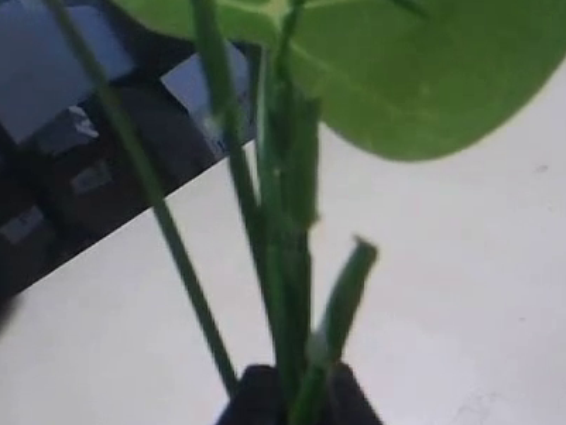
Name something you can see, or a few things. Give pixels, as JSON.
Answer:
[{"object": "stems", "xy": [277, 206]}, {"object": "leaf", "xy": [415, 23]}]

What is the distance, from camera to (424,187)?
50.4cm

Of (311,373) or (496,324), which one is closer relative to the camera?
(311,373)

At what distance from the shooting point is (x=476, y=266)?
0.410m

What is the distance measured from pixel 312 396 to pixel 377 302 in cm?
32.7

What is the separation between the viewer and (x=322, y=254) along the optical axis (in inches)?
19.35

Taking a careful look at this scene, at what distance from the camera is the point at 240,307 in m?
0.485

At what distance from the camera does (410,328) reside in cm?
39.2

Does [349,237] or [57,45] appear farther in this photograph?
[57,45]

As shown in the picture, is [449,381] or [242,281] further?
[242,281]

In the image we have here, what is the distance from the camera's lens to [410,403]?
348 millimetres

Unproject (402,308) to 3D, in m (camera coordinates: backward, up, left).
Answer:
(-0.408, -0.057, -0.071)

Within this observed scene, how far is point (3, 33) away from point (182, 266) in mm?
1348

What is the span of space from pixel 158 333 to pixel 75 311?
118 millimetres

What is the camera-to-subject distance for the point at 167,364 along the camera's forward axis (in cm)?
46.7

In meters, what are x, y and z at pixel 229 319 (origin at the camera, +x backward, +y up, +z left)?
(-0.478, -0.074, 0.037)

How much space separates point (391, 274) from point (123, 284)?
0.826 ft

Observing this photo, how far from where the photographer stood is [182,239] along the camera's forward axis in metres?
0.609
